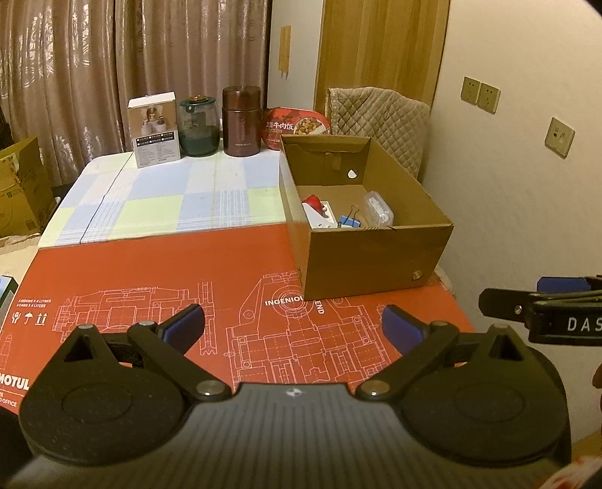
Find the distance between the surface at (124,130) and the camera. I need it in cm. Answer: I'd estimate 136.5 cm.
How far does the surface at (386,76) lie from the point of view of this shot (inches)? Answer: Roughly 32.6 in from the viewpoint.
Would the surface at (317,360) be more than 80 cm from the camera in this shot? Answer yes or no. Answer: no
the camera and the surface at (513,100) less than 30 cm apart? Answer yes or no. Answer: no
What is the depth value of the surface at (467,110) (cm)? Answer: I'd estimate 78.4 cm.
